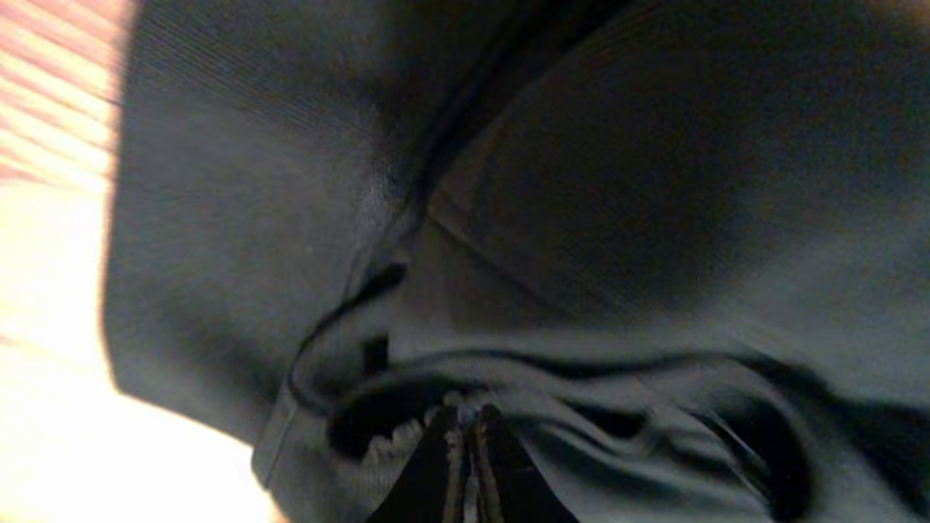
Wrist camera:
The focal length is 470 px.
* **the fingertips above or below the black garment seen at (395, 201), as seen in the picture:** below
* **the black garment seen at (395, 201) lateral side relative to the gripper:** left
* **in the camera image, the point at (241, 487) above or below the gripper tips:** below
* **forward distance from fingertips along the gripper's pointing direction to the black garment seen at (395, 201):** 1.8 in
